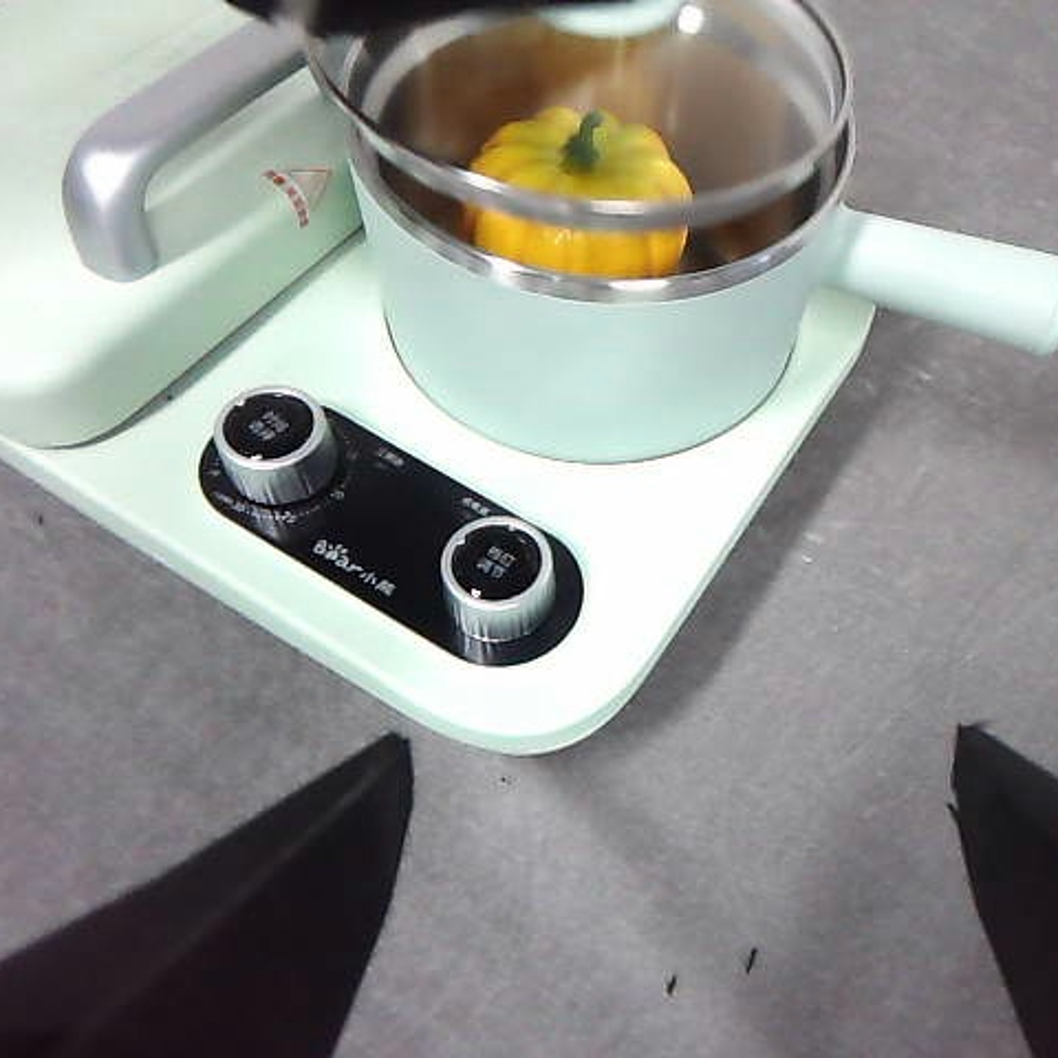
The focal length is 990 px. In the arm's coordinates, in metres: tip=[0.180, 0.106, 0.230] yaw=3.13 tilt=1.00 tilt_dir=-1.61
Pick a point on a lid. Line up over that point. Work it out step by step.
Lid: pixel (640, 60)
Going straight down, the gripper lands at: (642, 1047)
Gap right in the picture ≈ -0.012 m
Gap up in the picture ≈ 0.296 m
Picture right, in the arm's axes = (cos(yaw), sin(yaw)) = (cos(3.13), sin(3.13)) = (-1.000, 0.012)
Picture up, in the arm's axes = (-sin(yaw), cos(yaw)) = (-0.012, -1.000)
Move = gap right × picture right + gap up × picture up = -0.012 × (-1.000, 0.012) + 0.296 × (-0.012, -1.000) = (0.008, -0.296) m
Target = tip + move = (0.180, 0.106) + (0.008, -0.296) = (0.188, -0.190) m
Length of the move = √(0.008² + (-0.296)²) = 0.296 m
Lined up before moving (within 0.02 m)? 0.296 ≥ 0.02, so no
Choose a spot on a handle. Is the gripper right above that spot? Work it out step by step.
Handle: pixel (1001, 292)
Going straight down, the gripper lands at: (642, 1047)
Gap right in the picture ≈ 0.105 m
Gap up in the picture ≈ 0.198 m
Picture right, in the arm's axes = (cos(yaw), sin(yaw)) = (cos(3.13), sin(3.13)) = (-1.000, 0.012)
Picture up, in the arm's axes = (-sin(yaw), cos(yaw)) = (-0.012, -1.000)
Move = gap right × picture right + gap up × picture up = 0.105 × (-1.000, 0.012) + 0.198 × (-0.012, -1.000) = (-0.107, -0.197) m
Target = tip + move = (0.180, 0.106) + (-0.107, -0.197) = (0.073, -0.091) m
Length of the move = √((-0.107)² + (-0.197)²) = 0.224 m
Lined up (within 0.02 m)? 0.224 ≥ 0.02, so no
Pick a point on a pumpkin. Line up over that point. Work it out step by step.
Pumpkin: pixel (589, 155)
Going straight down, the gripper lands at: (642, 1047)
Gap right in the picture ≈ -0.029 m
Gap up in the picture ≈ 0.258 m
Picture right, in the arm's axes = (cos(yaw), sin(yaw)) = (cos(3.13), sin(3.13)) = (-1.000, 0.012)
Picture up, in the arm's axes = (-sin(yaw), cos(yaw)) = (-0.012, -1.000)
Move = gap right × picture right + gap up × picture up = -0.029 × (-1.000, 0.012) + 0.258 × (-0.012, -1.000) = (0.026, -0.258) m
Target = tip + move = (0.180, 0.106) + (0.026, -0.258) = (0.206, -0.152) m
Length of the move = √(0.026² + (-0.258)²) = 0.259 m
Lined up before moving (within 0.02 m)? 0.259 ≥ 0.02, so no
